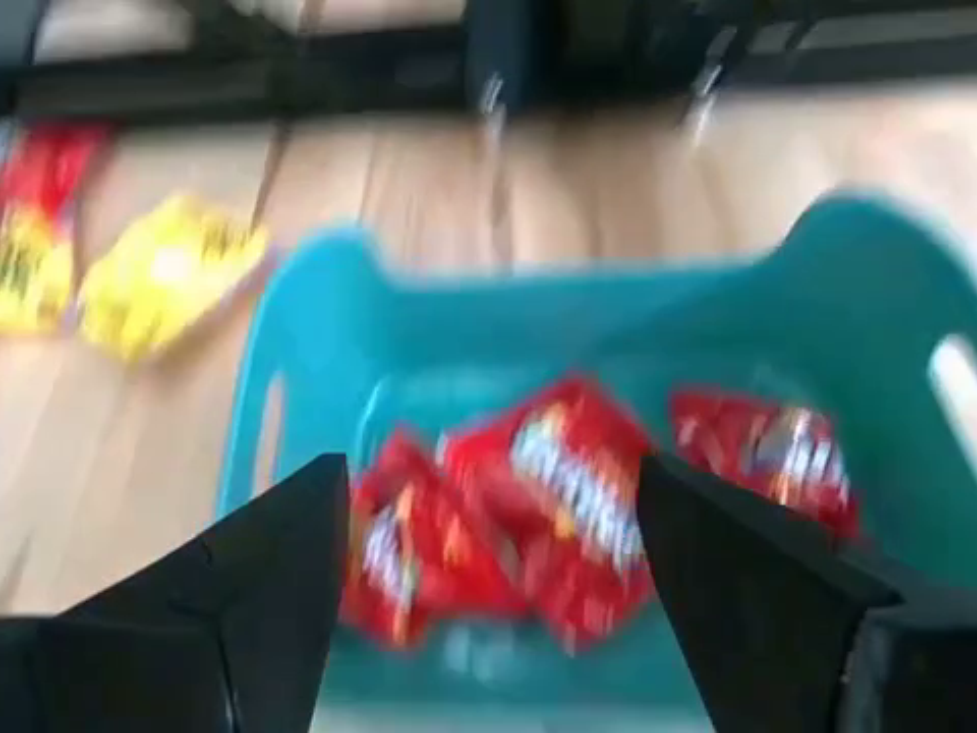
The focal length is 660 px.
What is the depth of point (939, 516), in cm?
18.8
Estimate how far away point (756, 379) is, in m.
0.246
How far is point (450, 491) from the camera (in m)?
0.224
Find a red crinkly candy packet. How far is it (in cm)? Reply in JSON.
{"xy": [750, 438], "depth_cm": 20.9}
